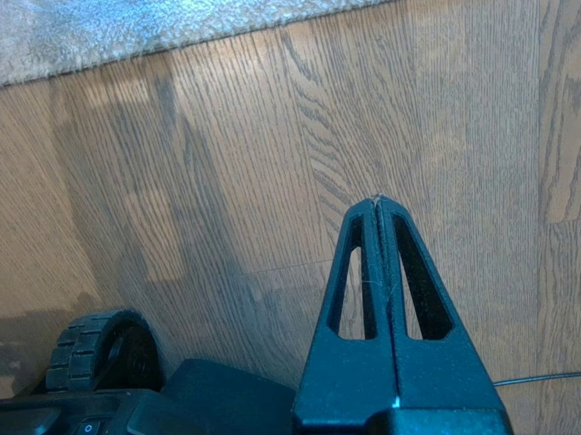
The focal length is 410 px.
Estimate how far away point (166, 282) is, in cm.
53.0
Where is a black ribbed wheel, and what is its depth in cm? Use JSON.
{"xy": [105, 352], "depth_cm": 46.1}
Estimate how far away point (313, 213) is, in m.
0.48
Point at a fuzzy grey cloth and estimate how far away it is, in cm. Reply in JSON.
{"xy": [12, 41], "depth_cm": 39.7}
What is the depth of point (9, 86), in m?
0.43
